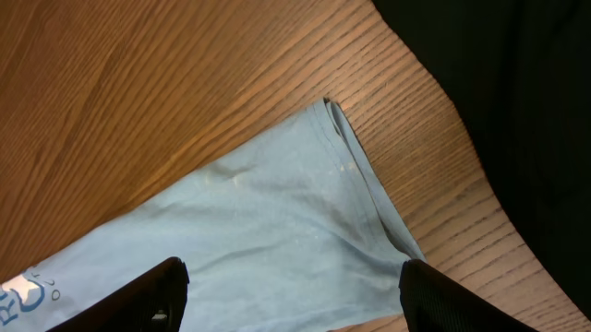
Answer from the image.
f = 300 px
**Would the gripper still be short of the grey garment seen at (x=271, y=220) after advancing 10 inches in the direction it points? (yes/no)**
no

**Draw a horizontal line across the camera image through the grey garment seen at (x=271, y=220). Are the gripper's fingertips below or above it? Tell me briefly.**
The gripper's fingertips appear below the grey garment seen at (x=271, y=220) in the camera image.

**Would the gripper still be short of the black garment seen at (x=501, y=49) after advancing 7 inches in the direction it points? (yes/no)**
no

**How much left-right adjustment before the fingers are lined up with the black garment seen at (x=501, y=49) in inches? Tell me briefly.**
From here, 5.2 inches right.

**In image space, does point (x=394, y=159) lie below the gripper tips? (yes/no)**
No.

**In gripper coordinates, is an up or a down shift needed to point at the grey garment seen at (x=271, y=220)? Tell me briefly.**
Shift down.

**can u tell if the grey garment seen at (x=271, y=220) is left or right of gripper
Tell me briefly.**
Left.

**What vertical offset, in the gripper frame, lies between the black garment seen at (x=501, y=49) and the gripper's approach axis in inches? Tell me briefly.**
Moving 2.4 inches up aligns it.

